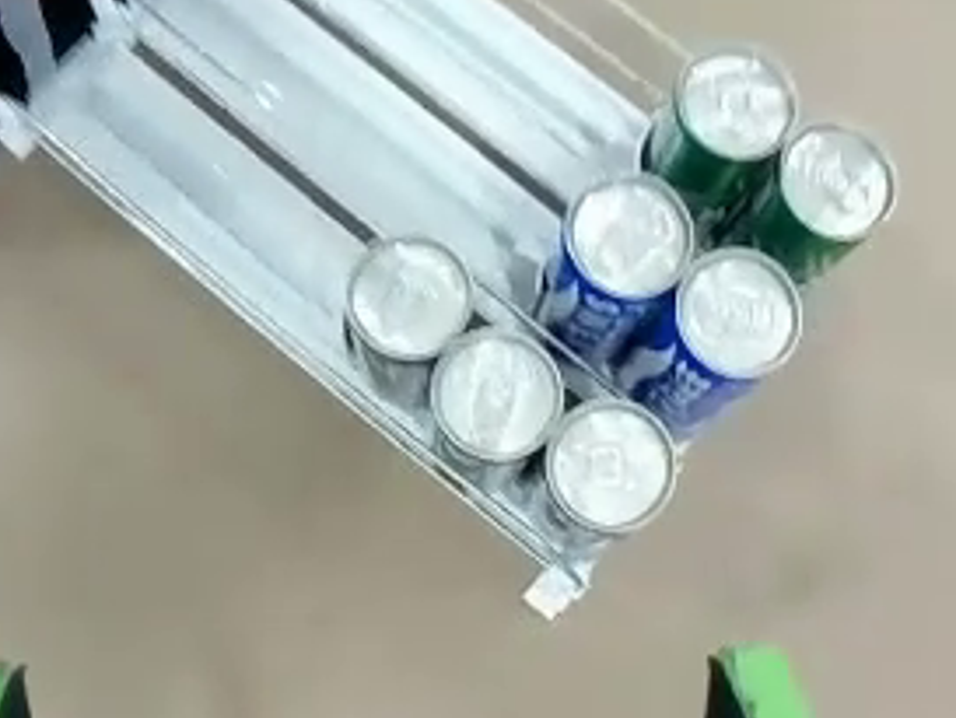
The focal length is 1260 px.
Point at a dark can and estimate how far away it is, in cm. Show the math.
Location: (628, 232)
Endpoints: (566, 222), (655, 301)
Apparent size = √((655 - 566)² + (301 - 222)²) = 119 px
Physical size ≈ 4.7 cm
Depth = focal length · physical size / apparent size = 1260 · 4.7 / 119 = 49.8 cm
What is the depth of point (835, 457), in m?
0.606
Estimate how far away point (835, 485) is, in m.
0.602
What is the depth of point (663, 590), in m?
0.591
